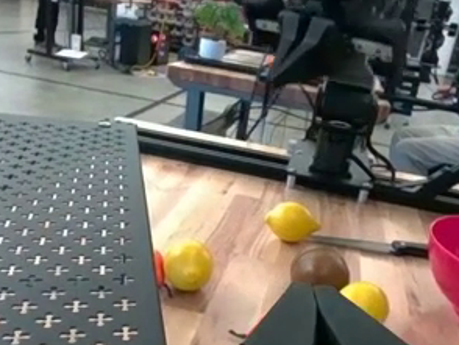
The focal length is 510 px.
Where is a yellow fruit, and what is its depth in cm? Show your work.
Location: (289, 219)
Endpoints: (275, 206), (305, 236)
Apparent size = √((305 - 275)² + (236 - 206)²) = 42 px
Actual size ≈ 4.7 cm
Distance = focal length × actual size / apparent size = 510 × 4.7 / 42 = 57.1 cm
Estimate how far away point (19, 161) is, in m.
0.288
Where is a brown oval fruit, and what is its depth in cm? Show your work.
Location: (317, 264)
Endpoints: (292, 261), (348, 272)
Apparent size = √((348 - 292)² + (272 - 261)²) = 57 px
Actual size ≈ 5.1 cm
Distance = focal length × actual size / apparent size = 510 × 5.1 / 57 = 45.6 cm
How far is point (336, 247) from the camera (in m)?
0.577
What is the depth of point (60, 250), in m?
0.204
